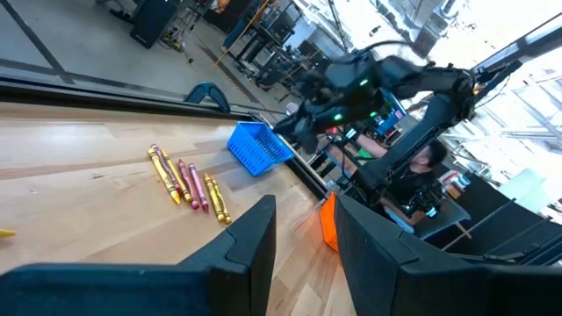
Relative to the gripper in the camera image, which side does the yellow crayon at pixel (153, 154) occupy, right or left?
A) right
B) left
B

If I draw an arrow from the red crayon at pixel (186, 176) to the gripper, does it point left or right?
A) left
B) right
B

